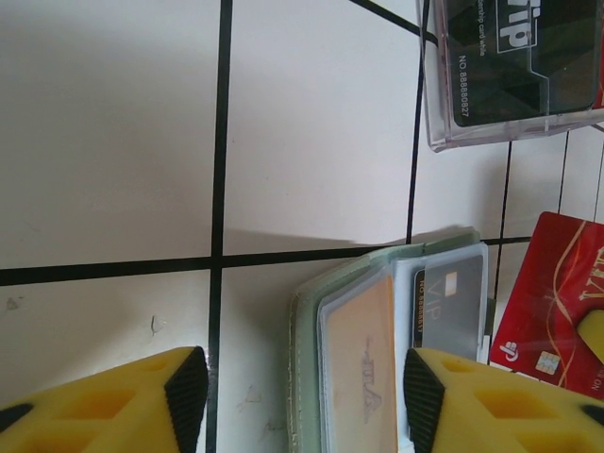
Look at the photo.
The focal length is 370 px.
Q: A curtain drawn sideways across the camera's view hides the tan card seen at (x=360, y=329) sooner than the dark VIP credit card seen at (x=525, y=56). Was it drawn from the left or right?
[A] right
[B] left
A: B
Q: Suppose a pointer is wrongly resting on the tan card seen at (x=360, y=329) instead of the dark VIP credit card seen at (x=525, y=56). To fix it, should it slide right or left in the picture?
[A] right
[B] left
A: A
